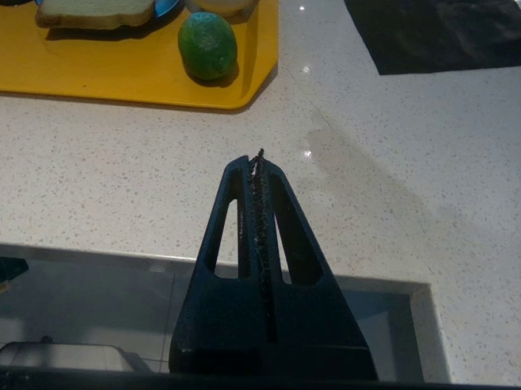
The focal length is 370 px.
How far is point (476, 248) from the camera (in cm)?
33.8
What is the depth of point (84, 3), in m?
0.439
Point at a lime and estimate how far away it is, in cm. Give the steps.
Location: (207, 44)
Opposite edges: (197, 12), (218, 77)
Apparent span = sqrt((218 - 197)^2 + (77 - 12)^2) = 68 px
True span ≈ 7.0 cm
Distance from the camera = focal length * true span / apparent span = 370 * 7.0 / 68 = 38.1 cm
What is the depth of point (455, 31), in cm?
50.3
